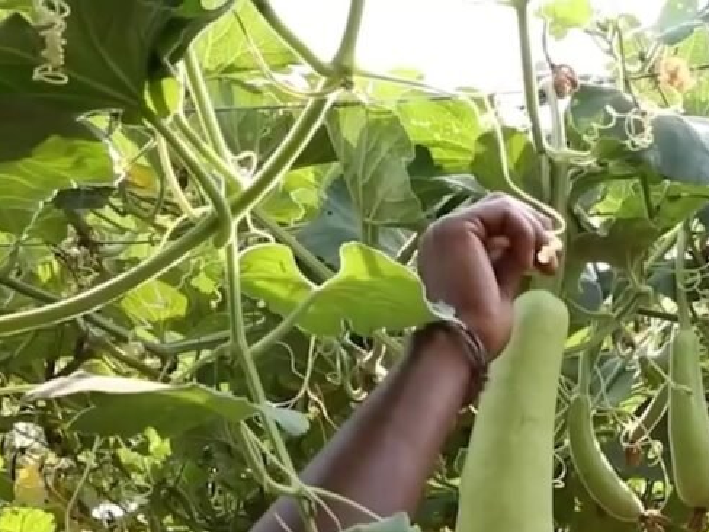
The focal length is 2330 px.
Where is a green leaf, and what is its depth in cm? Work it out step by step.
Position in the image: (141, 406)
Edge pixels: (25, 397), (257, 412)
Size in pixels = √((257 - 25)² + (412 - 397)²) = 232 px
Physical size ≈ 16.0 cm
Distance from the camera = focal length × physical size / size in pixels = 2330 × 16.0 / 232 = 160.7 cm
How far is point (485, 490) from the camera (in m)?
1.72
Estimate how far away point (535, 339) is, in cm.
179.9
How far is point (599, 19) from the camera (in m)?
1.88
